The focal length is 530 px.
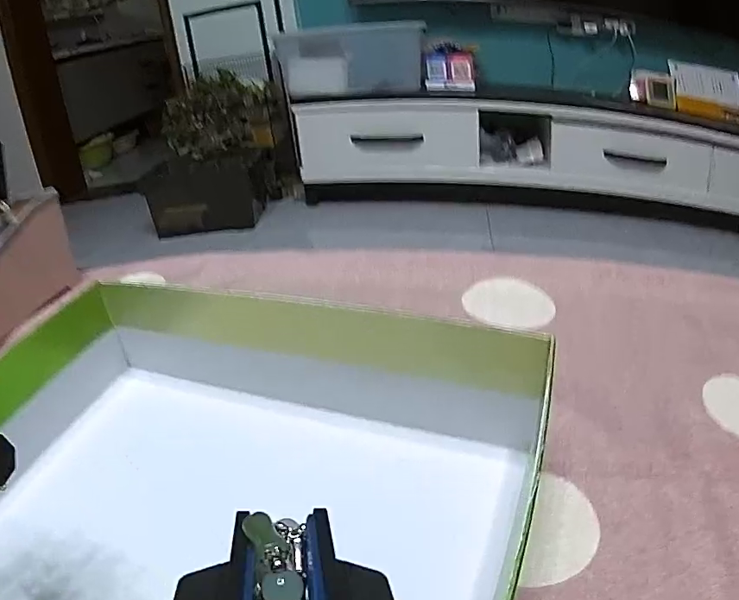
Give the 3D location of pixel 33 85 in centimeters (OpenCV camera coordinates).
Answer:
(-158.8, -116.0, 211.4)

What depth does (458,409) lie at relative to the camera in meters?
0.265

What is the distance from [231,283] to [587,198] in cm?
159.6

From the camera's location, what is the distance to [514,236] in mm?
1598

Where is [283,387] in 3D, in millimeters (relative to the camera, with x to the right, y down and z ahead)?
(-49, 50, 300)

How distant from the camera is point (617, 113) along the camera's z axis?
1.535m

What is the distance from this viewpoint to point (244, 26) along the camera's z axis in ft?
6.013

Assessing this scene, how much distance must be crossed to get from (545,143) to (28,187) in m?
2.426

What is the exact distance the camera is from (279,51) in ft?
5.302

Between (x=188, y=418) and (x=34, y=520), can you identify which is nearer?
(x=34, y=520)

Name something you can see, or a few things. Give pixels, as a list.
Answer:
- green bead string [277,580]

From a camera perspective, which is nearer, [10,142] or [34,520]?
[34,520]

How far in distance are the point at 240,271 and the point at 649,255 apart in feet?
4.724

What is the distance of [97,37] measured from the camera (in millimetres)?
3378

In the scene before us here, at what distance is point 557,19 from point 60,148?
2.391 m

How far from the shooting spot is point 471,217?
68.05 inches

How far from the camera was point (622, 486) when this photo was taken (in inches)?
9.57

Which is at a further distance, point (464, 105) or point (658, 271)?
point (464, 105)
